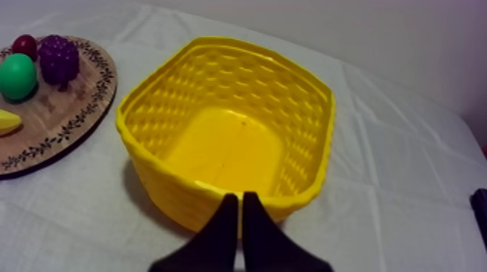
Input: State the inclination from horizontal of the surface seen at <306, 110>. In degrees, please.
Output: 77°
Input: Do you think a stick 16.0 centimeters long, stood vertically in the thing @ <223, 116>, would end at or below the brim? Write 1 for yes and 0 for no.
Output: 0
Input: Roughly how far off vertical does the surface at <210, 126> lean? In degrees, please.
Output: 88°
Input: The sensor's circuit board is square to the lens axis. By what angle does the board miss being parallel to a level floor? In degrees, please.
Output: 45°
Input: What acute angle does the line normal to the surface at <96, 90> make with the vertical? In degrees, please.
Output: 7°
